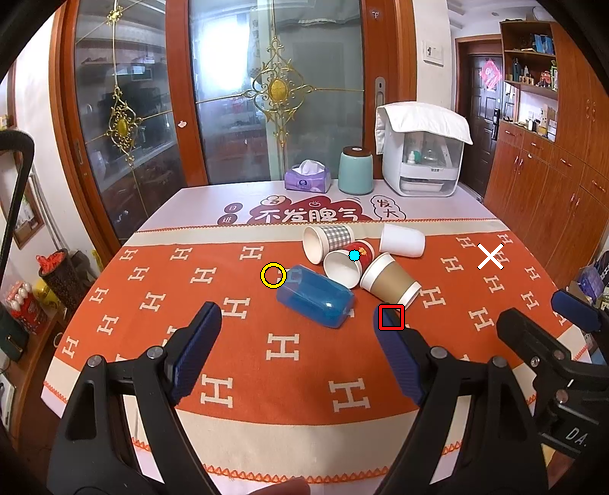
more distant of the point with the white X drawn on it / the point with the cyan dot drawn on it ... The point with the white X drawn on it.
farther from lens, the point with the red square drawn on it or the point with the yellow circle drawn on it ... The point with the yellow circle drawn on it.
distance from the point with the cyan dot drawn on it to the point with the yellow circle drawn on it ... 6.3 inches.
